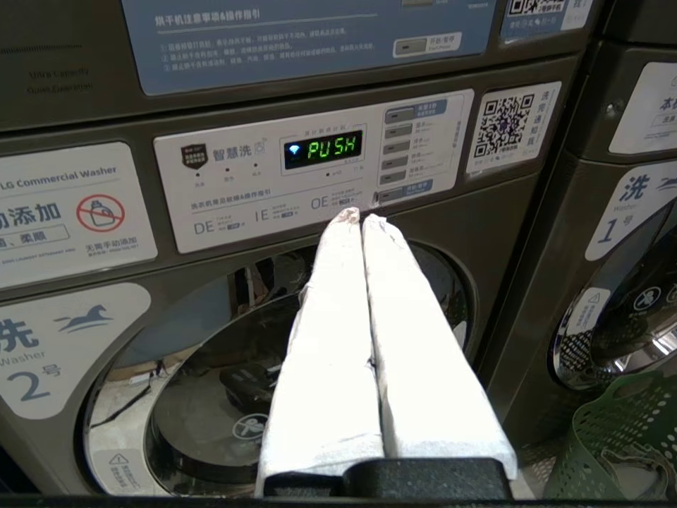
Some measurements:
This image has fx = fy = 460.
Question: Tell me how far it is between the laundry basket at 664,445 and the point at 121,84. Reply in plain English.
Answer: The actual distance between the laundry basket at 664,445 and the point at 121,84 is close to 1350 millimeters.

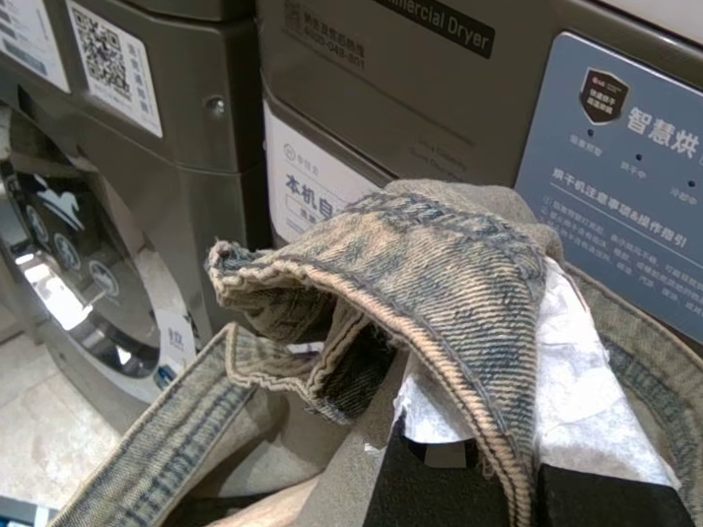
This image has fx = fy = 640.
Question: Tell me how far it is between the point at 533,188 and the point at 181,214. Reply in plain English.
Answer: The actual distance between the point at 533,188 and the point at 181,214 is close to 407 millimeters.

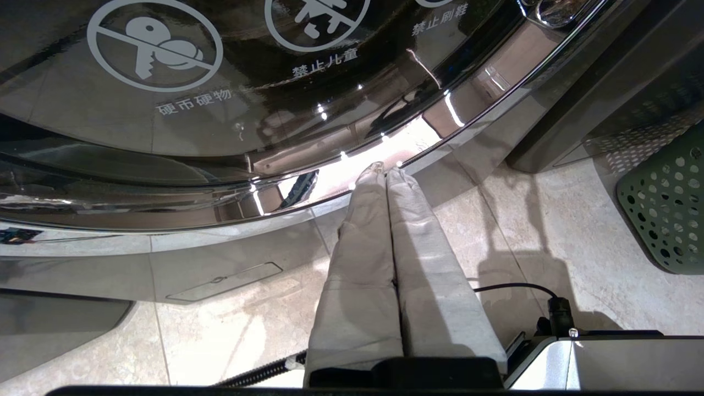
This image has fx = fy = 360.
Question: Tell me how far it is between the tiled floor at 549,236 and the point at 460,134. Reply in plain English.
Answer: The actual distance between the tiled floor at 549,236 and the point at 460,134 is close to 494 millimeters.

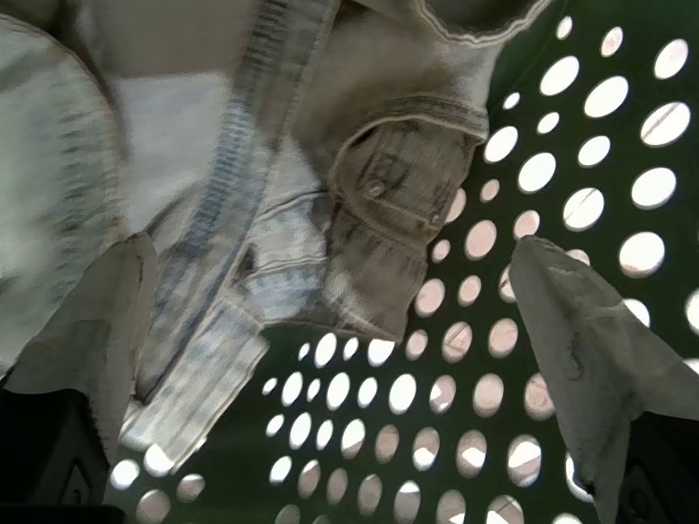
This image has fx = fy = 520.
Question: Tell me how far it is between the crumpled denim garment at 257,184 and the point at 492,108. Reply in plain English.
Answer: The actual distance between the crumpled denim garment at 257,184 and the point at 492,108 is close to 109 millimeters.

